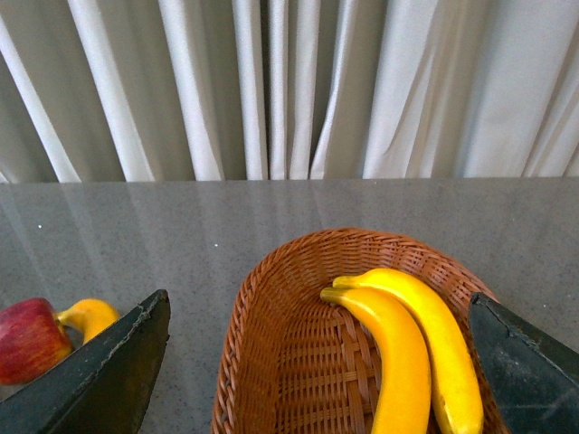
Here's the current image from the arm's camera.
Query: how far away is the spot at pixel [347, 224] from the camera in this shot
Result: 55.3 cm
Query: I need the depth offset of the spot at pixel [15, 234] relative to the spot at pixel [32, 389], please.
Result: 48.0 cm
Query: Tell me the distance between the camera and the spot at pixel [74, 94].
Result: 63.3 cm
